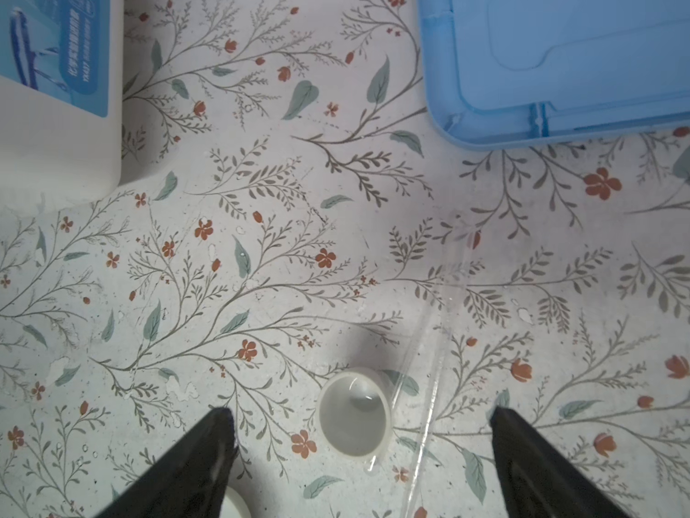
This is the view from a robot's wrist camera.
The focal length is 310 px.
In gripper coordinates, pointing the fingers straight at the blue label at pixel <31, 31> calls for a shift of 7 inches to the left and 4 inches up.
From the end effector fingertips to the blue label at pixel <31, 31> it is 10 inches.
